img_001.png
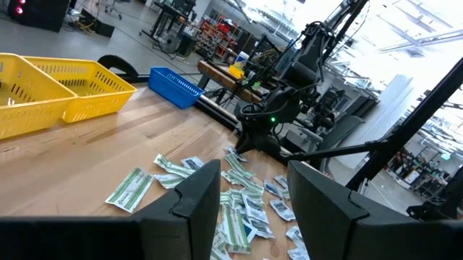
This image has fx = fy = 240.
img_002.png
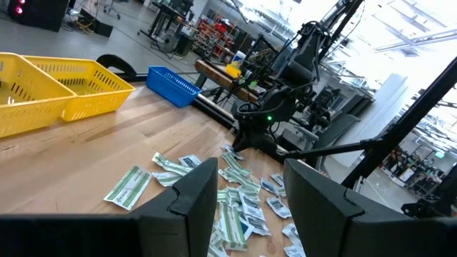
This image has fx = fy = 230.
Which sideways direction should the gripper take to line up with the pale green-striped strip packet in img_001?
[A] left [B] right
A
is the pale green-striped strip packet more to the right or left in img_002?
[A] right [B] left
B
